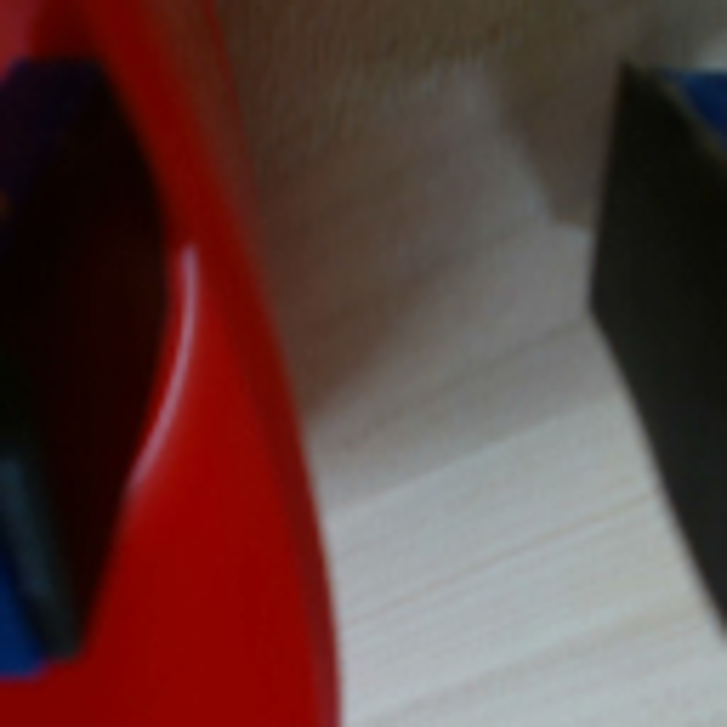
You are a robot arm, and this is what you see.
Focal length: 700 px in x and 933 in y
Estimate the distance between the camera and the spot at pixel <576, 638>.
Around 108 millimeters.

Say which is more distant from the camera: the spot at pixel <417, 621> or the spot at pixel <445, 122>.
The spot at pixel <417, 621>.

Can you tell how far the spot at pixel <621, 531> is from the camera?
Around 98 millimeters.

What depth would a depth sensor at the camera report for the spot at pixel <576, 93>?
Around 68 millimeters.

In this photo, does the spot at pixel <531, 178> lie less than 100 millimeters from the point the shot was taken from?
Yes.

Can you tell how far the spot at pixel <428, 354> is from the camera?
Around 82 millimeters.

